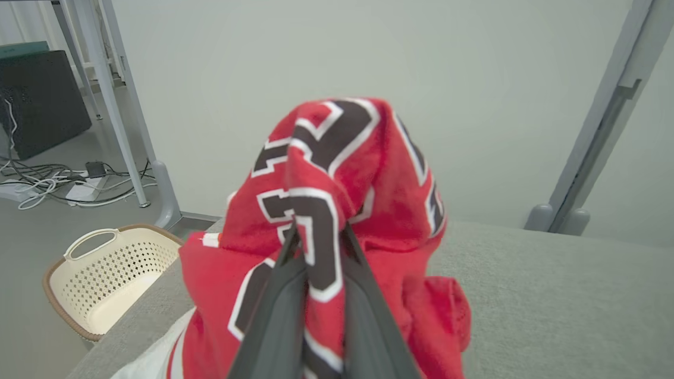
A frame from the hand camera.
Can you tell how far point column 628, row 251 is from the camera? Roughly 31.2 cm
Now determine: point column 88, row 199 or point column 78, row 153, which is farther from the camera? Point column 78, row 153
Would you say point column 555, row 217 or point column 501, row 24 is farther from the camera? Point column 555, row 217
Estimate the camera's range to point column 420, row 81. Roughly 56.9 cm
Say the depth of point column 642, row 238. Roughly 61.7 cm
